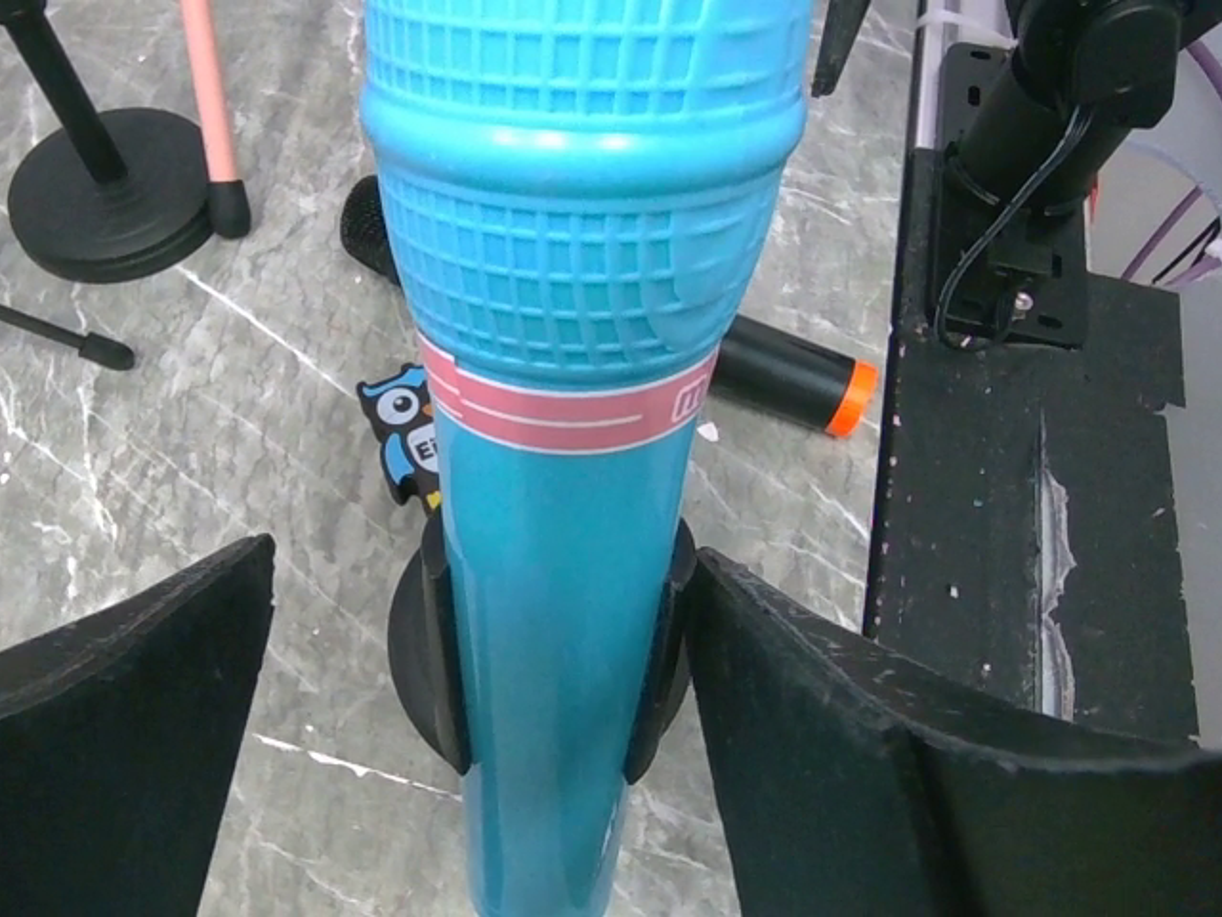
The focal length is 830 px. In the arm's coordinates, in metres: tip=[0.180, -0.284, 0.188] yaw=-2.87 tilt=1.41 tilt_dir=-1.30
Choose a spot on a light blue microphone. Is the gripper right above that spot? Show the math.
Light blue microphone: at (571, 383)
Going straight down, the gripper lands at: (475, 560)
Error right in the picture ≈ 0.014 m
Error up in the picture ≈ -0.009 m, after correcting for the viewing angle (in raw pixels, the point is above the landing spot)
Picture right, in the arm's axes = (cos(yaw), sin(yaw)) = (cos(-2.87), sin(-2.87)) = (-0.963, -0.268)
Picture up, in the arm's axes = (-sin(yaw), cos(yaw)) = (0.268, -0.963)
Move = error right * picture right + error up * picture up = 0.014 * (-0.963, -0.268) + (-0.009) * (0.268, -0.963) = (-0.016, 0.005) m
New position = tip + move = (0.180, -0.284) + (-0.016, 0.005) = (0.164, -0.279) m
Distance to move = sqrt((-0.016)^2 + 0.005^2) = 0.017 m
Lined up (within 0.02 m)? 0.017 < 0.02, so yes
